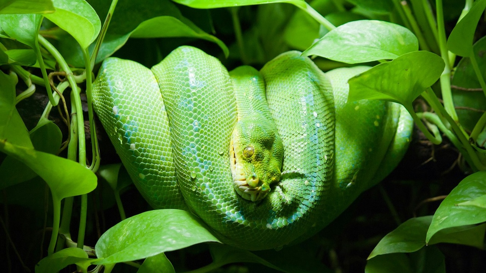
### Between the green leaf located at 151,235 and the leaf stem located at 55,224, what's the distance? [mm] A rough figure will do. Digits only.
72

